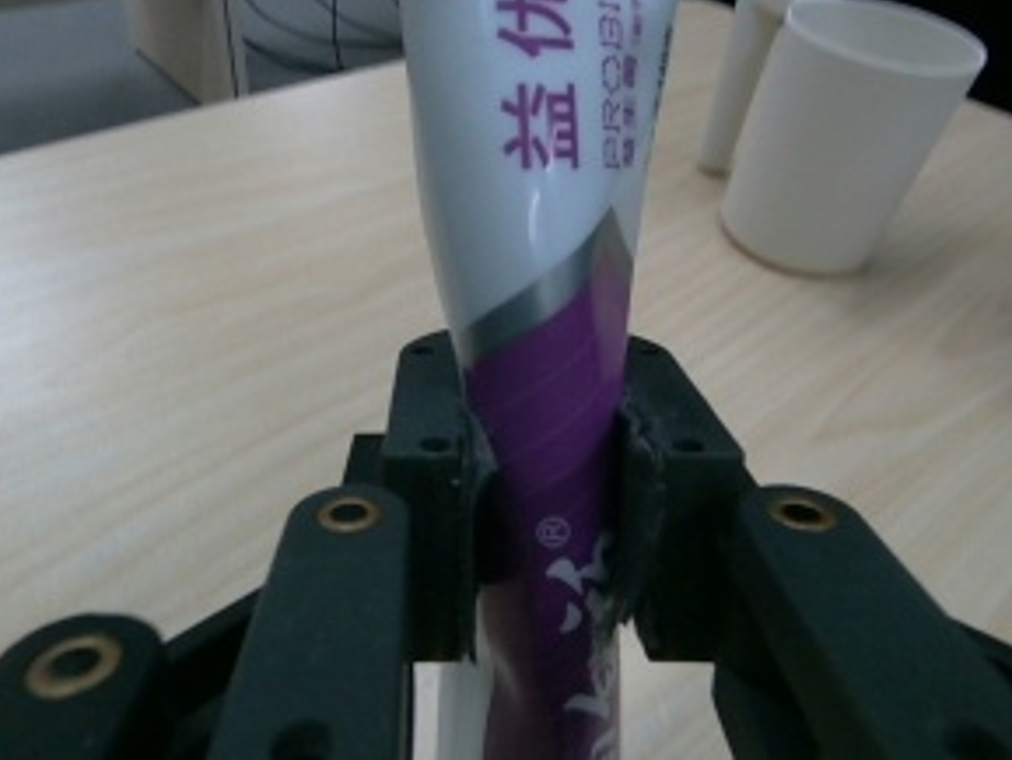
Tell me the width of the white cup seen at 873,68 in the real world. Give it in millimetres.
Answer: around 70 millimeters
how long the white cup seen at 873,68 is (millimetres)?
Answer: around 120 millimeters
